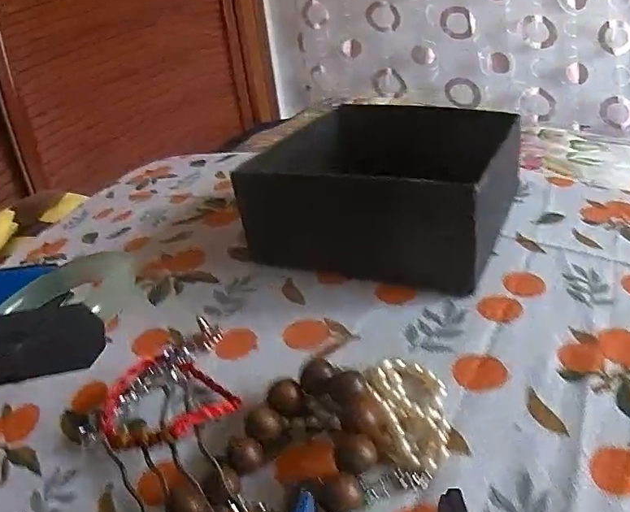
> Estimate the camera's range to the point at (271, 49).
Around 234.6 centimeters
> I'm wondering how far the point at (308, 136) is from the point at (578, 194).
Around 18.3 centimeters
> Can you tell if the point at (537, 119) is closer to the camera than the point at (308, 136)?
No
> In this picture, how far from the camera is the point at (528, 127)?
Around 127.6 centimeters
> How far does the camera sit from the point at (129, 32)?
Around 103.3 centimeters
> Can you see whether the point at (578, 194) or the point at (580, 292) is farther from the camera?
The point at (578, 194)
